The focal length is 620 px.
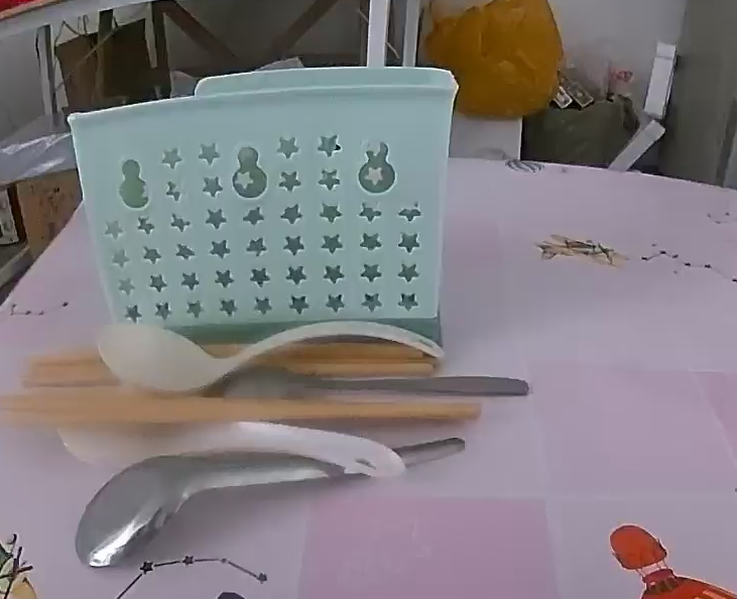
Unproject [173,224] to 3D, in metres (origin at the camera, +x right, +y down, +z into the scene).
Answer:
(-0.097, -0.040, 0.297)

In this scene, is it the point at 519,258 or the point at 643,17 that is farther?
the point at 643,17

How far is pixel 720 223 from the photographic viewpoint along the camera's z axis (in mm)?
508

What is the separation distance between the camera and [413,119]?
0.267m

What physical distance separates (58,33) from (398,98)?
6.598 ft

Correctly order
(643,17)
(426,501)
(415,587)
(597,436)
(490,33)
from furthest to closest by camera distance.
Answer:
(643,17) → (490,33) → (597,436) → (426,501) → (415,587)

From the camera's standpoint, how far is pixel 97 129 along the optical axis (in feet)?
0.887

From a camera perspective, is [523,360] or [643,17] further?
[643,17]

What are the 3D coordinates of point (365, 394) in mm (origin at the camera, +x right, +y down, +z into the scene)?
(-2, 46, 300)

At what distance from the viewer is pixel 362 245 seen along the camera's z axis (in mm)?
302

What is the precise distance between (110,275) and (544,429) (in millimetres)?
235

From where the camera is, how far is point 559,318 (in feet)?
1.182

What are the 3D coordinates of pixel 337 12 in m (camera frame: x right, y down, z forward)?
(-0.141, -0.932, 1.870)

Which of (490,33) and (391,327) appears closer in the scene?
(391,327)

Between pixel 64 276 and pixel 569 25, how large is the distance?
2.029 meters

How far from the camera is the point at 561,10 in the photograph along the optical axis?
1.970 m

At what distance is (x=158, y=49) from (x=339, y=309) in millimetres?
2198

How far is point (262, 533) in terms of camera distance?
22.9 cm

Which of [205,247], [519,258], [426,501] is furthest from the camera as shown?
[519,258]

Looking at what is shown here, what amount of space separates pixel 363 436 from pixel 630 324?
0.607 ft

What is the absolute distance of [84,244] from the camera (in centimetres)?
49.7

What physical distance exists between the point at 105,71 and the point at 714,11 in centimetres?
191.5

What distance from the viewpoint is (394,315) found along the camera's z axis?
31.9 centimetres
